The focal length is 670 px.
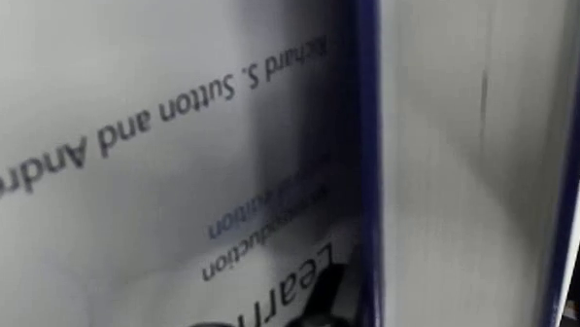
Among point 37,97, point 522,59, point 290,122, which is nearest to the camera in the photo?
point 37,97

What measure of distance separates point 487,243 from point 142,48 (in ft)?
0.260

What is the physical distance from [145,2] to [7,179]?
3.3 centimetres

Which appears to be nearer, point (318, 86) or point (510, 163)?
point (510, 163)

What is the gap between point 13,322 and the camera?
0.100m

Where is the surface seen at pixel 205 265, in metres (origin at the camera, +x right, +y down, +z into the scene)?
(-0.016, 0.020, 0.133)

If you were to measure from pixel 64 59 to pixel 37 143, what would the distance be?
1.2cm

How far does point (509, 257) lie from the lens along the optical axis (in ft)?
0.454

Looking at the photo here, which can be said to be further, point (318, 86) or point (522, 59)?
point (318, 86)

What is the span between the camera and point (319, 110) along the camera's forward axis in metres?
0.153

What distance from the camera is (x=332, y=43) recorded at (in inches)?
5.94

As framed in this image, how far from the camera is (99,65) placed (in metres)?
0.102

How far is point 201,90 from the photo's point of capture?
12.0 cm

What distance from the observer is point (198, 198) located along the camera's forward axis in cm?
12.7

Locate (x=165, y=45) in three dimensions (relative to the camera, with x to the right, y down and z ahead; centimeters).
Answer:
(-2.0, -1.9, 11.1)

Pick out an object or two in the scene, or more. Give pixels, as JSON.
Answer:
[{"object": "blue book", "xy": [479, 91]}]

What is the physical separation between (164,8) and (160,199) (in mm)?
32

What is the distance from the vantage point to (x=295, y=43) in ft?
0.458
